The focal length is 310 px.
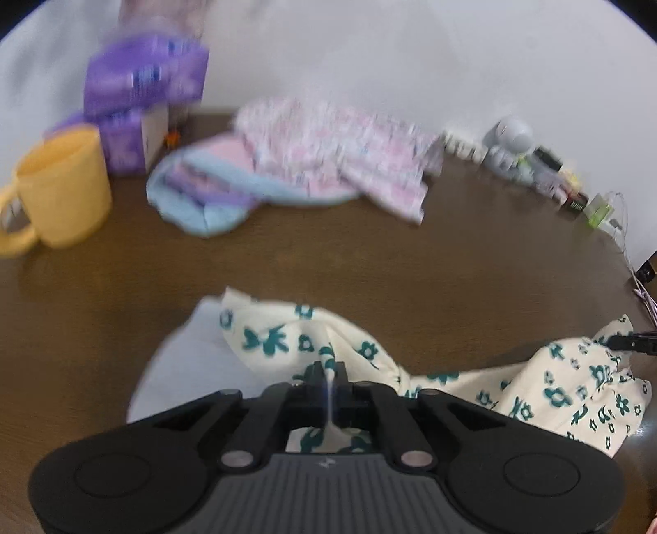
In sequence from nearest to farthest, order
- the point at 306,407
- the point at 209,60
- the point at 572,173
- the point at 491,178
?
the point at 306,407 → the point at 209,60 → the point at 491,178 → the point at 572,173

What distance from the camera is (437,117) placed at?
0.507 meters

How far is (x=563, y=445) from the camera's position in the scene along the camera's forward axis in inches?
2.04

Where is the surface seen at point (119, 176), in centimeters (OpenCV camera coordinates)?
(-23.6, -13.7, 26.4)

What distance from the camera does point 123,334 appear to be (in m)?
0.173

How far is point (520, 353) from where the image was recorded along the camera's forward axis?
250 mm

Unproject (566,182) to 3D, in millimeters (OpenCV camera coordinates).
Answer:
(649, -316, 603)

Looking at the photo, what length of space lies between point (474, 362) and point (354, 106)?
0.476 metres

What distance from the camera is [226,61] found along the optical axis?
365 mm

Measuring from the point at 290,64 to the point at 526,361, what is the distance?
0.535m

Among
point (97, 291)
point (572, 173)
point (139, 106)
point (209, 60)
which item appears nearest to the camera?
point (97, 291)

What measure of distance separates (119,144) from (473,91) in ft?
1.999

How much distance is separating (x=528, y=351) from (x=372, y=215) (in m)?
0.215

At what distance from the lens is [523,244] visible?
381 mm

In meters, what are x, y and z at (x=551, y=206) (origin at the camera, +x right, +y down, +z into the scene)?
(0.521, -0.215, 0.554)

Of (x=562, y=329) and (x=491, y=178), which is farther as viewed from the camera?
(x=491, y=178)

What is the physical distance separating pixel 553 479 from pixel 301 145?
359mm

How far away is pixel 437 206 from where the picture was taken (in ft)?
1.195

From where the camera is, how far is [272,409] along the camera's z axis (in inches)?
3.25

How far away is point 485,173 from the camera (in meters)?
0.513

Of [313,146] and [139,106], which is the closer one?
[139,106]

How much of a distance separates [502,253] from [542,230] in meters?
0.197

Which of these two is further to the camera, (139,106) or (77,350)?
(139,106)
